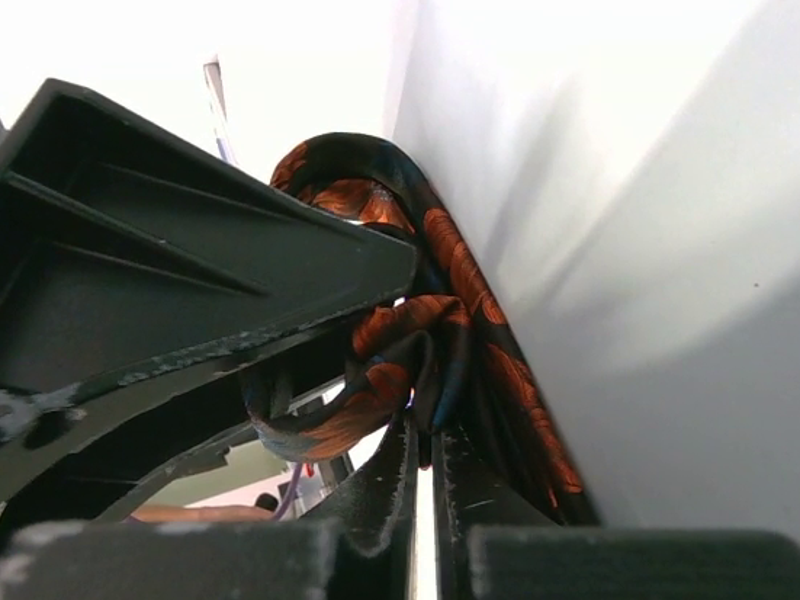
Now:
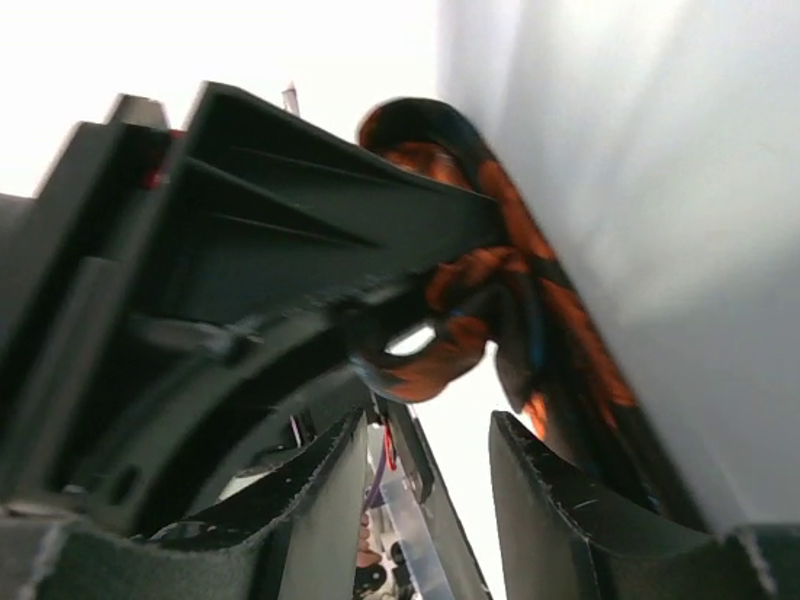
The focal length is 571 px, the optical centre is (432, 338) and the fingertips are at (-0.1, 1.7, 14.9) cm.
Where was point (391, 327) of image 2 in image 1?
[305, 375]
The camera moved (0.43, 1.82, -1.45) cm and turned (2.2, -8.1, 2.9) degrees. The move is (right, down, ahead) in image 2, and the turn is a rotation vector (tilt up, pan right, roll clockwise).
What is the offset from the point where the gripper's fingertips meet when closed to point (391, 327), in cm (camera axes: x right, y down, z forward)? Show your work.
Same point in image 1: (305, 375)
Lens distortion: small
With the camera's turn undone = (305, 375) rotated by (-2.2, 8.1, -2.9) degrees = (390, 400)
Shift in y = 400 - 327 = 73 px
Pixels from centre = 400 - 338 = 62 px
Depth = (focal length * move down - pixels from centre * move ahead) / shift = (571 * 1.82 - 62 * (-1.45)) / 73 = (1039.22 - (-89.9)) / 73 = 1129.12 / 73 = 15.5 cm
Right of the camera = (x - centre x) * depth / focal length = (391 - 432) * 15.5 / 571 = -1.1 cm
Down from the camera = (y - centre y) * depth / focal length = (327 - 338) * 15.5 / 571 = -0.3 cm
From the fingertips = (right, down, depth) - fingertips = (-1.1, -0.3, 15.5) - (-0.1, 1.7, 14.9) = (-1.0, -2.0, 0.6) cm
Is that point where the fingertips would close? no
